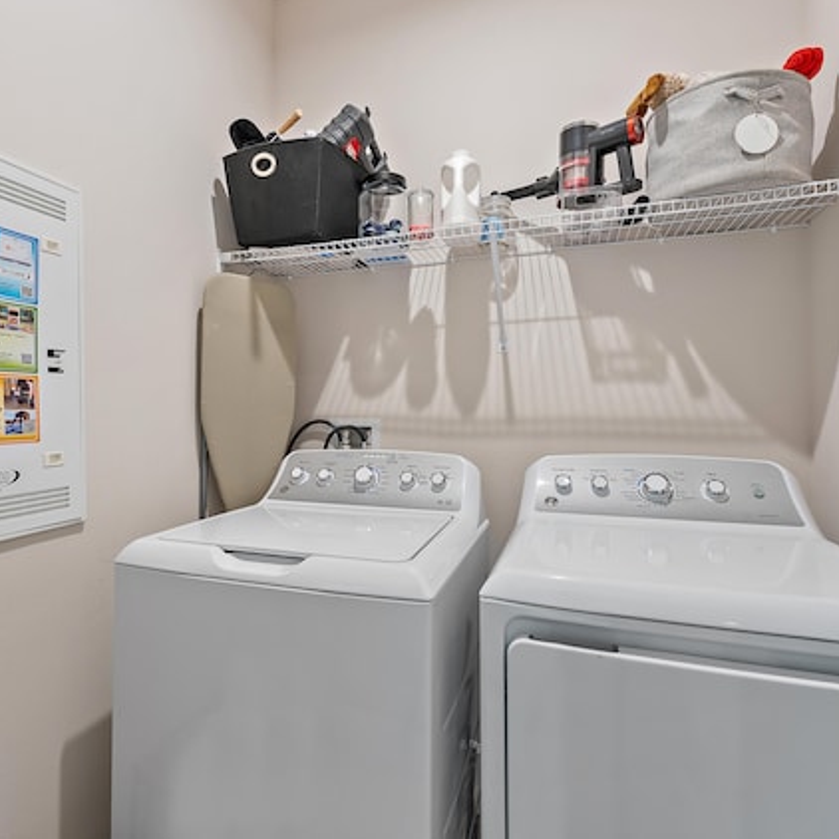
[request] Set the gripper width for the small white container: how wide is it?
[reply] 0.09 m.
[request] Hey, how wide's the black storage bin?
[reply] 0.29 m.
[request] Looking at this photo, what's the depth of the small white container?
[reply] 1.51 m.
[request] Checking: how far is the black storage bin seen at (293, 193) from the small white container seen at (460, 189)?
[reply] 0.38 m.
